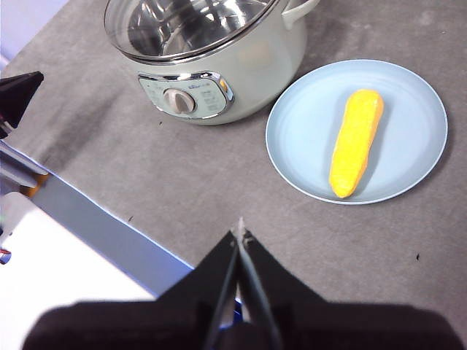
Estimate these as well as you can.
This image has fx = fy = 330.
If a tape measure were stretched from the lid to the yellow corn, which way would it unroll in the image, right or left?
right

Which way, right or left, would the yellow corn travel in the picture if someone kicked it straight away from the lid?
right

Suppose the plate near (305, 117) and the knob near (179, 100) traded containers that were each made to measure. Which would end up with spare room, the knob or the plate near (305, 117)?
the knob

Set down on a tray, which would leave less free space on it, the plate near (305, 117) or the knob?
the plate

